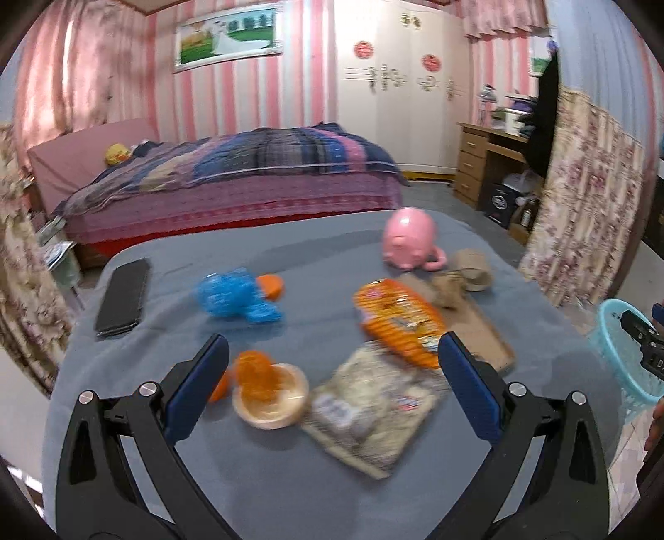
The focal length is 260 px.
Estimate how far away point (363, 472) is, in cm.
14.6
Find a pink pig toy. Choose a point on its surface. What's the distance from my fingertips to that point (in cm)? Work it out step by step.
Where the fingertips would meet: at (331, 331), depth: about 13.1 cm
Pink pig toy: at (409, 239), depth: about 33.7 cm
Forward = object depth - fingertip depth = 33.7 - 13.1 = 20.6 cm
Right of the fingertips: about 10.6 cm
Down from the fingertips: about -6.9 cm
Distance = sqrt(forward^2 + right^2 + down^2) = sqrt(20.6^2 + 10.6^2 + (-6.9)^2) = 24.2 cm
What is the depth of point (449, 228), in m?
0.468
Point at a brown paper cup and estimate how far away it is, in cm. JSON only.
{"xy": [473, 270], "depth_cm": 30.4}
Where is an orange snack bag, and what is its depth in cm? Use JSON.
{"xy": [399, 320], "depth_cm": 23.8}
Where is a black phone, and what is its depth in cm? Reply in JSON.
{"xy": [122, 297], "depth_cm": 28.1}
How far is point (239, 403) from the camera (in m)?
0.182
